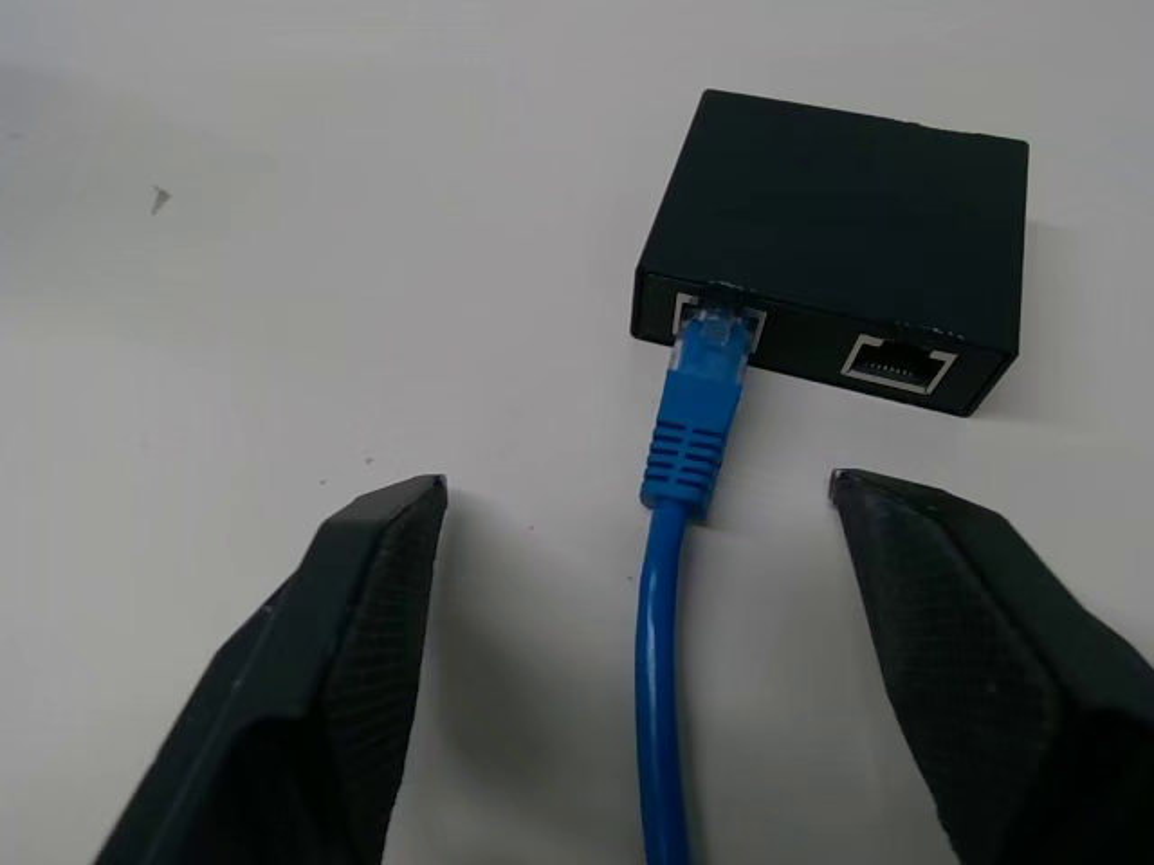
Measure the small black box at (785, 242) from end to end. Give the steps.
Actual size ≈ 5.5 cm
Opposite edges: (656, 221), (1021, 283)
Apparent size = √((1021 − 656)² + (283 − 221)²) = 370 px
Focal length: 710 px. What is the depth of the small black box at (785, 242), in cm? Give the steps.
Depth = focal length × actual size / apparent size = 710 × 5.5 / 370 = 10.6 cm
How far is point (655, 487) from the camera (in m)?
0.102
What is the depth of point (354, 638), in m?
0.064
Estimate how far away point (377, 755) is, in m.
0.070
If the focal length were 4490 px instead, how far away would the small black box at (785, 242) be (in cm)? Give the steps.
Depth = focal length × actual size / apparent size = 4490 × 5.5 / 370 = 66.7 cm
